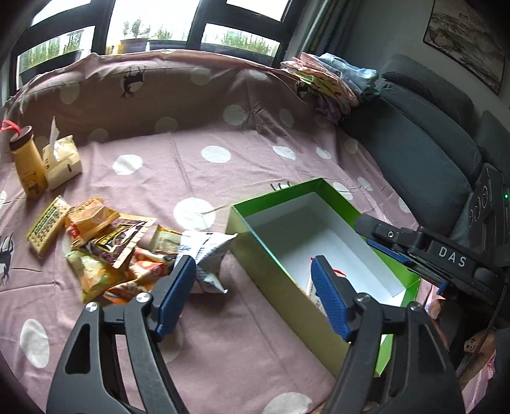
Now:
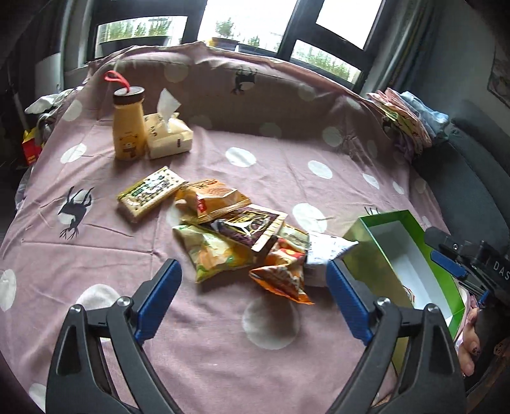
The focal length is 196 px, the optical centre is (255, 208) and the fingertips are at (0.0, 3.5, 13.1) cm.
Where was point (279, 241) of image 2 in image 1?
[136, 253]
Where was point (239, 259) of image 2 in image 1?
[111, 277]
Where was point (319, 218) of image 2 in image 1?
[205, 211]
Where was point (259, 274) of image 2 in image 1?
[115, 293]
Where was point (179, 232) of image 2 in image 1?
[68, 259]
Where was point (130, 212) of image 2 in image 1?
[35, 250]
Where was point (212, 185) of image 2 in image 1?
[88, 206]
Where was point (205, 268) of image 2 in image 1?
[85, 291]
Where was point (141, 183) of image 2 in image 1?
[40, 219]
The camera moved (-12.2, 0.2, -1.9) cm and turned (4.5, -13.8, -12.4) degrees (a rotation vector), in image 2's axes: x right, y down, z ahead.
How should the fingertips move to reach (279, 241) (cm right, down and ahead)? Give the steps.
In image 1: (136, 253)
Lens distortion: too large to triangulate
Estimated depth ~ 22.3 cm
Right of the camera ~ 2.8 cm
Down from the camera ~ 3.9 cm
From the fingertips = (right, down, depth) - fingertips = (2.8, 3.9, 22.3) - (0.0, 3.5, 13.1) = (2.8, 0.4, 9.2) cm
Between the fingers? no
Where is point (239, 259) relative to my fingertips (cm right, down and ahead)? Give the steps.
In image 1: (111, 277)
Lens distortion: too large to triangulate
Estimated depth ~ 22.6 cm
Right of the camera ~ -2.0 cm
Down from the camera ~ 6.1 cm
From the fingertips = (right, down, depth) - fingertips = (-2.0, 6.1, 22.6) - (0.0, 3.5, 13.1) = (-2.0, 2.6, 9.5) cm
Between the fingers? no
